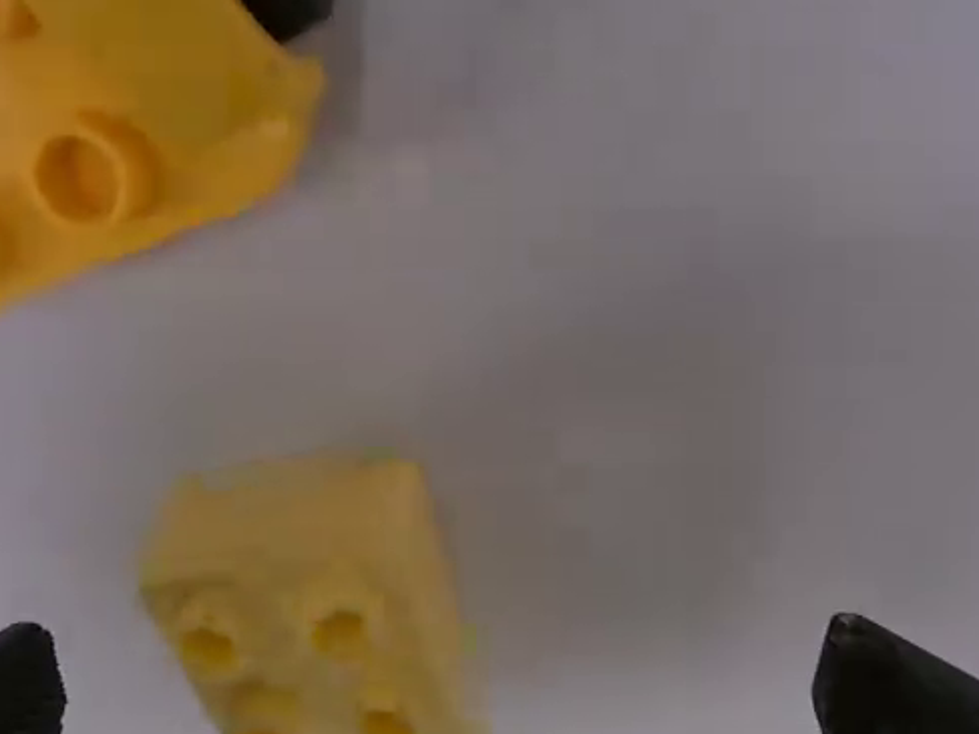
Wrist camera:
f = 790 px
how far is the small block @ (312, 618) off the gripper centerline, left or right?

left 0.014 m

